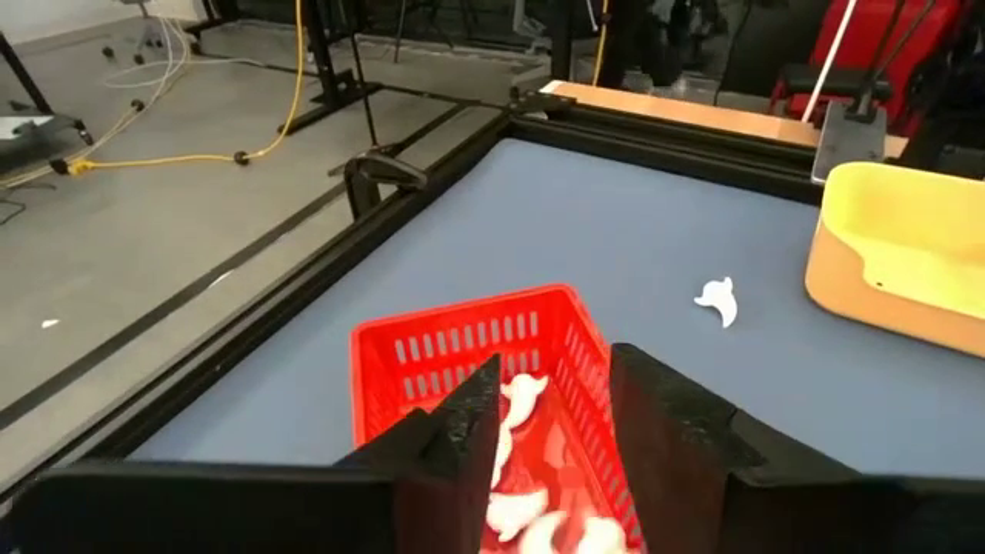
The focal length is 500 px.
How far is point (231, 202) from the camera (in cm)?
197.4
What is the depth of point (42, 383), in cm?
131.4
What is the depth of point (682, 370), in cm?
28.3
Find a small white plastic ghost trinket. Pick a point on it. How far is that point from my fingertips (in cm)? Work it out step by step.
Where the fingertips would meet: pixel (543, 369), depth ≈ 11.0 cm
Small white plastic ghost trinket: pixel (716, 297), depth ≈ 31.9 cm
Ahead = object depth - fingertip depth = 31.9 - 11.0 = 20.9 cm
Right of the fingertips ≈ 13.1 cm
Down from the fingertips ≈ -0.9 cm
Straight-line distance = √(ahead² + right² + down²) = √(20.9² + 13.1² + (-0.9)²) = 24.7 cm
